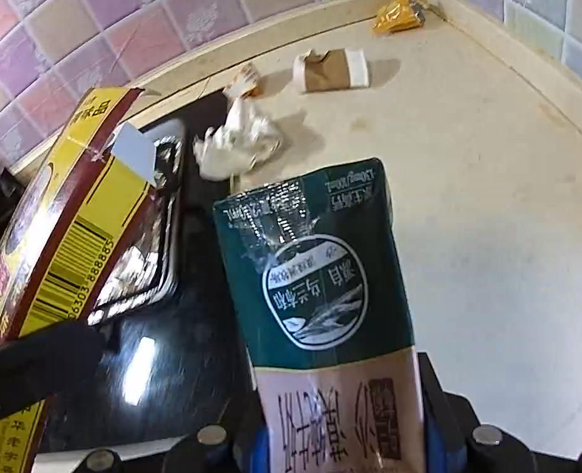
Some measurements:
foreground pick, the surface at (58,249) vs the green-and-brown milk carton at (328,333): the green-and-brown milk carton at (328,333)
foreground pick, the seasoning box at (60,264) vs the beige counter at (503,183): the seasoning box
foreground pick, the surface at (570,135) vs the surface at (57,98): the surface at (570,135)
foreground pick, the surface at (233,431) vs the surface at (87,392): the surface at (233,431)
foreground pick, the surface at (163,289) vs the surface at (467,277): the surface at (467,277)
